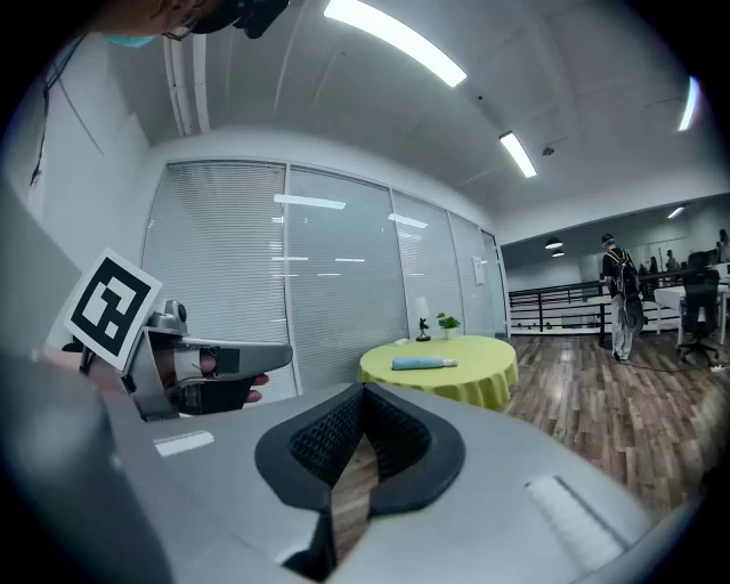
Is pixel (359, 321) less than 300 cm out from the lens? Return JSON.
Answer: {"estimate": true}
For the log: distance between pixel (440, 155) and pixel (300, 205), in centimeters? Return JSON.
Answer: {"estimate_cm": 282.1}
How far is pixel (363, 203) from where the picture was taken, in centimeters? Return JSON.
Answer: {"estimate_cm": 160.9}
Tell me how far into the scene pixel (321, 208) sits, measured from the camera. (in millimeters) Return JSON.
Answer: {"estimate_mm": 1383}
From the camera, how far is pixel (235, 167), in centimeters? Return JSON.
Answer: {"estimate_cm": 103.2}
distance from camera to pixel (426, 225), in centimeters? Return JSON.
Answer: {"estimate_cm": 205.4}
